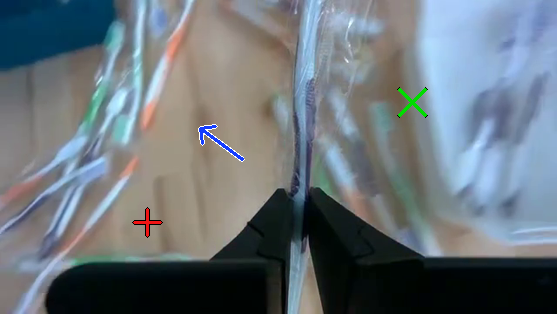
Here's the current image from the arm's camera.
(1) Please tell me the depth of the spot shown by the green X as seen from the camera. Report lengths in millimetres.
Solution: about 255 mm
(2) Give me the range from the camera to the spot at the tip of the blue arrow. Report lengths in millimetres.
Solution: about 286 mm
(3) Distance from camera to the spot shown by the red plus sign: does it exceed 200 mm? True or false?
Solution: true
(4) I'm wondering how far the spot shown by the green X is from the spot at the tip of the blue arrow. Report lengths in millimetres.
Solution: about 202 mm
